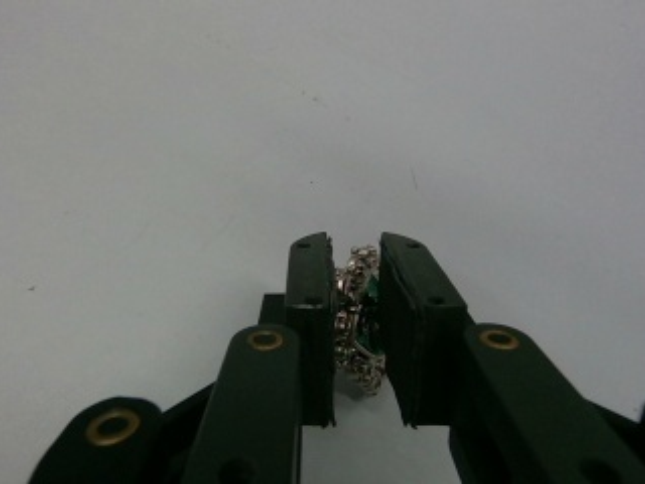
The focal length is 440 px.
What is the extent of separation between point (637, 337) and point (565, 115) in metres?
0.10

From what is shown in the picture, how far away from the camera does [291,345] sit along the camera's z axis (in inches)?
2.66

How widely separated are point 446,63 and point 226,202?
124mm

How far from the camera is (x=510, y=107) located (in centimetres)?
19.2

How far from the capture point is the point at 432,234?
151mm

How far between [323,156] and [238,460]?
12.4 centimetres

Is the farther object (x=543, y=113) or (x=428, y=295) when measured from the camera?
(x=543, y=113)

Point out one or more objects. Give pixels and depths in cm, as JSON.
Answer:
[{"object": "jewel", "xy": [357, 323], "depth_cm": 9.3}]

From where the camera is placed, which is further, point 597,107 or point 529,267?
point 597,107

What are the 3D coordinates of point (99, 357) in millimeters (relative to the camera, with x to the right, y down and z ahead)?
(-58, 30, 113)

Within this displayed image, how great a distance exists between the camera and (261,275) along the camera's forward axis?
5.22 inches

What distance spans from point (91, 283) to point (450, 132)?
0.462 feet

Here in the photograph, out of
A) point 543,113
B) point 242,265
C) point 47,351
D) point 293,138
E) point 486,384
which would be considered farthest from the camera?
point 543,113

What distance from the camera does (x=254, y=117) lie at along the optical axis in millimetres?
162

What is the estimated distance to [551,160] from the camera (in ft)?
0.59

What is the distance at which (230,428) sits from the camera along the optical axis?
52 mm

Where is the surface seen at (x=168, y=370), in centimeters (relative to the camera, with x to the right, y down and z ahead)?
(-4.1, 3.4, 11.5)

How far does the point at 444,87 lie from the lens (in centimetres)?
19.0
